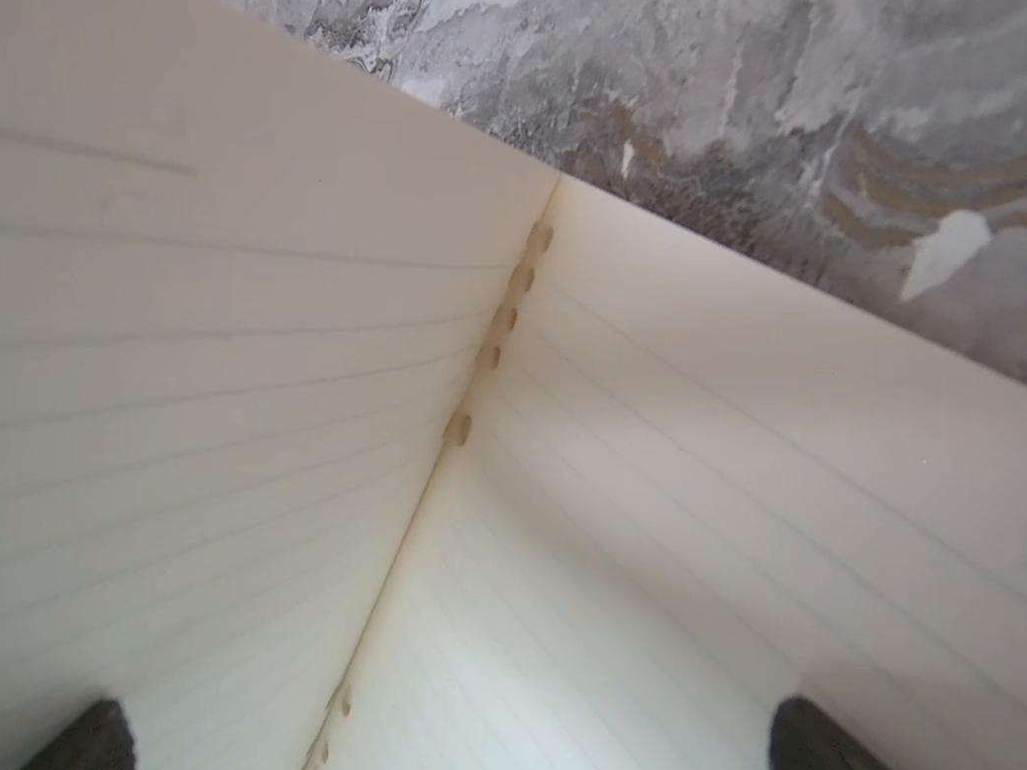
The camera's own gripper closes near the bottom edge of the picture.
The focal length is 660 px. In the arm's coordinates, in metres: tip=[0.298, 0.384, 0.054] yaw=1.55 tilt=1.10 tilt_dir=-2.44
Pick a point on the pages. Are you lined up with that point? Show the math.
Pages: pixel (574, 599)
Where the gripper would land if it went straight down: (629, 709)
Offset right in the image ≈ -0.010 m
Offset up in the image ≈ 0.017 m
Image right, in the arm's axes = (cos(yaw), sin(yaw)) = (cos(1.55), sin(1.55)) = (0.021, 1.000)
Image up, in the arm's axes = (-sin(yaw), cos(yaw)) = (-1.000, 0.021)
Move = offset right * image right + offset up * image up = -0.010 * (0.021, 1.000) + 0.017 * (-1.000, 0.021) = (-0.017, -0.010) m
New position = tip + move = (0.298, 0.384) + (-0.017, -0.010) = (0.281, 0.374) m
Length of the move = sqrt((-0.017)^2 + (-0.010)^2) = 0.01972 m
Lined up (within 0.02 m)? 0.01972 < 0.02, so yes
